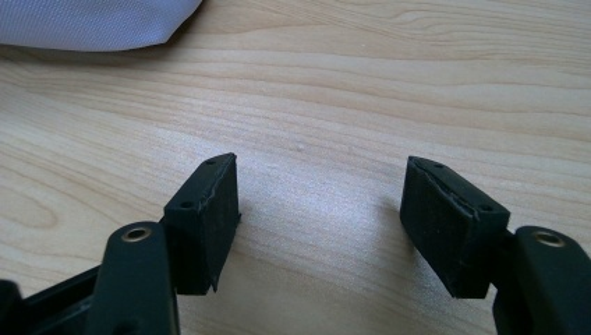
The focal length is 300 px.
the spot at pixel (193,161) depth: 0.118 m
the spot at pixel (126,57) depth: 0.146 m
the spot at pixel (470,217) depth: 0.064 m
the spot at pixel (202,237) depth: 0.065 m
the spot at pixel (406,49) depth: 0.151 m
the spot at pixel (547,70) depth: 0.144 m
